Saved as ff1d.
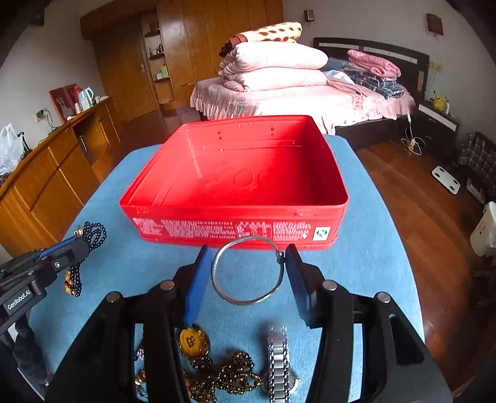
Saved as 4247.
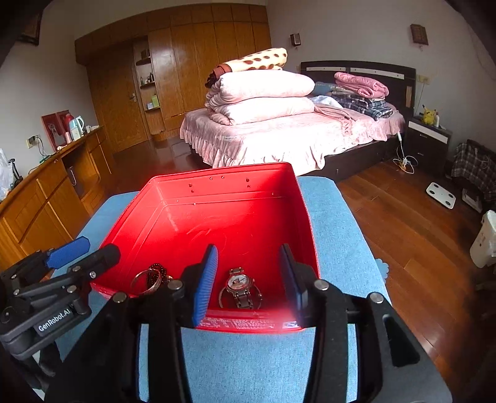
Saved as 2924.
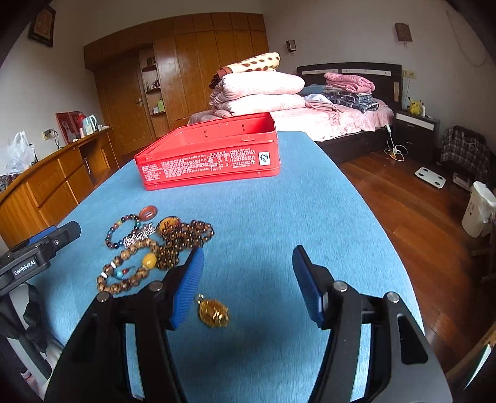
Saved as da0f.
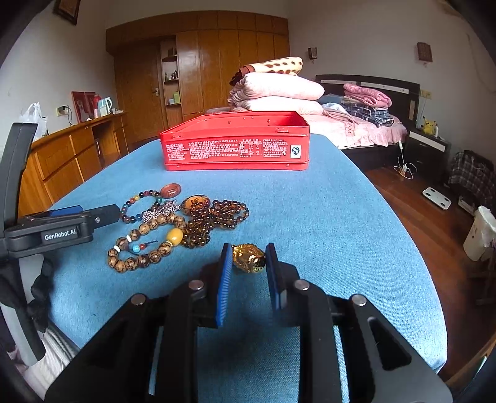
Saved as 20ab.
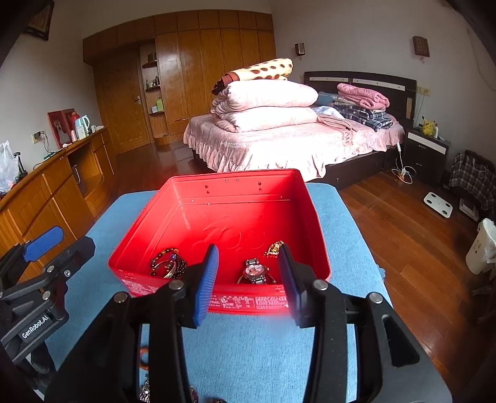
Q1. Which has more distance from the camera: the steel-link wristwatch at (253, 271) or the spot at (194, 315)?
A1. the steel-link wristwatch at (253, 271)

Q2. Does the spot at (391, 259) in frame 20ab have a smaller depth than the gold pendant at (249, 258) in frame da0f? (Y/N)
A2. N

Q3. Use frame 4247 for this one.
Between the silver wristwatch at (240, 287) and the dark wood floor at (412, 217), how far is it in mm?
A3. 1266 millimeters

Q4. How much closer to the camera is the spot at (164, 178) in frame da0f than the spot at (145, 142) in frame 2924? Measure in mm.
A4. 3136 millimeters

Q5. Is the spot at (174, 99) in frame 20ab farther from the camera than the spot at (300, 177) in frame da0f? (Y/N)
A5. Y

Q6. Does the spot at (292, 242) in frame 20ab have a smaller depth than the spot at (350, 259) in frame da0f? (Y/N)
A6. N

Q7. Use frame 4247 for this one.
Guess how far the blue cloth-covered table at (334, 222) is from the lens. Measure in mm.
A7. 271 millimeters

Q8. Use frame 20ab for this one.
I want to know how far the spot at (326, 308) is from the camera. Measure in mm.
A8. 60 millimeters

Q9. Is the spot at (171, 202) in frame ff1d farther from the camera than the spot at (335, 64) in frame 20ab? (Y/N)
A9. N

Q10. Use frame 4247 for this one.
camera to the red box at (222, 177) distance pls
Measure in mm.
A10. 316 millimeters

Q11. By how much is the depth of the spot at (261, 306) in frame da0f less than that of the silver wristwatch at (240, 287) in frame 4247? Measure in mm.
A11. 80 millimeters

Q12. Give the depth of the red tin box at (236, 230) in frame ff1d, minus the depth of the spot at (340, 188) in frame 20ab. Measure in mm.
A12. -1122 millimeters

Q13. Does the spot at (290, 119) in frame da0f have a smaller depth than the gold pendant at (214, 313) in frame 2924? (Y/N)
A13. N

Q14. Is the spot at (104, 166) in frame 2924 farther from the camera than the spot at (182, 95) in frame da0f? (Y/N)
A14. N

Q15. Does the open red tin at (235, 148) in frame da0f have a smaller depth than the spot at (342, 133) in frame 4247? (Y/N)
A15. Y

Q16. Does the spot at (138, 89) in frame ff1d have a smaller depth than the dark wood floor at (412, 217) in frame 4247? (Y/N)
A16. N

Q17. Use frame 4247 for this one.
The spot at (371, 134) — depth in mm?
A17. 1196 millimeters

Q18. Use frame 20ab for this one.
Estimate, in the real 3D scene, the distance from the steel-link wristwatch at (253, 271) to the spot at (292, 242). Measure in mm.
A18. 86 millimeters

